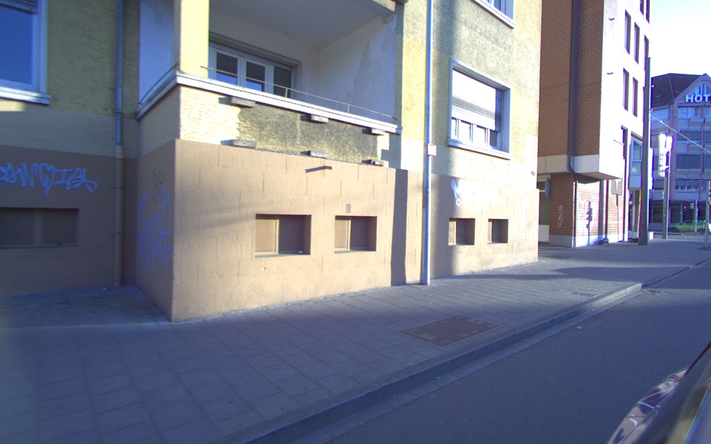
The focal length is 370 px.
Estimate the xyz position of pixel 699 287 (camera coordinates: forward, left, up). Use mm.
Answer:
(8248, -7465, -1369)

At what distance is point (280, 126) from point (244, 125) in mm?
559

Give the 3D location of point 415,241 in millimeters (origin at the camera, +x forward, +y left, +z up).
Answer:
(7466, -1180, -377)

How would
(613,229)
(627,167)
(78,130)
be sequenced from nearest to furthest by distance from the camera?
(78,130) < (613,229) < (627,167)

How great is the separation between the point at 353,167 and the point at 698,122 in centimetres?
6168

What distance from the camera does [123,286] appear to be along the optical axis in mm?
6063

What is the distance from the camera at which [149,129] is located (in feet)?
19.5

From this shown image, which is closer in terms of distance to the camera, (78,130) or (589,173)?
(78,130)

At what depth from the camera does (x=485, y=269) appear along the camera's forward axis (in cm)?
902

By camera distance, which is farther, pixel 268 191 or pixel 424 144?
pixel 424 144

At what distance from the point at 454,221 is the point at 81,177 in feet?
23.9

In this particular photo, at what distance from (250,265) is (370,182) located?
258 centimetres

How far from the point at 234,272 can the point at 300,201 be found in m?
1.39

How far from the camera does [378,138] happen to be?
268 inches

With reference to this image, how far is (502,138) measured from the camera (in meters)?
10.0

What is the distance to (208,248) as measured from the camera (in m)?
4.80

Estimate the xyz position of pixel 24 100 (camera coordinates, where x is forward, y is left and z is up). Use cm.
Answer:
(550, 495, 175)

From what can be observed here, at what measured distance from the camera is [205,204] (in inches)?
188

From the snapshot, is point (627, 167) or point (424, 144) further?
point (627, 167)

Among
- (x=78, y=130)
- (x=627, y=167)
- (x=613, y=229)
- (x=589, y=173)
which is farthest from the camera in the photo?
(x=627, y=167)

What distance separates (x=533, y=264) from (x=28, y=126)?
1101 cm

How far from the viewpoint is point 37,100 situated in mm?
5546

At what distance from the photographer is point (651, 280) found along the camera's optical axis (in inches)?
348
